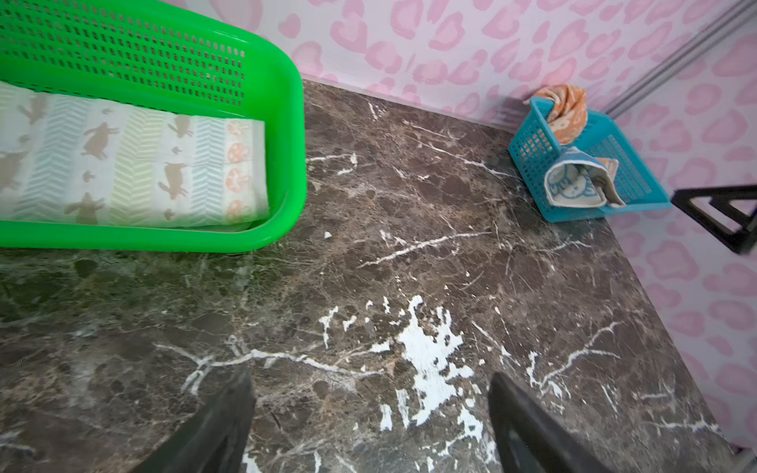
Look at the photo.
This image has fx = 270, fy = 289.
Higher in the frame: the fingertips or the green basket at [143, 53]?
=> the green basket at [143, 53]
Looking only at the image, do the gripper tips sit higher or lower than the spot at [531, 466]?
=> higher
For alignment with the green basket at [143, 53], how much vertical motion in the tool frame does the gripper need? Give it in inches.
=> 5.0 inches up
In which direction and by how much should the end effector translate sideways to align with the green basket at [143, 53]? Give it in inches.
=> 9.9 inches to the left
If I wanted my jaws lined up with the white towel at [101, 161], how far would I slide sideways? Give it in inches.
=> 9.9 inches to the left
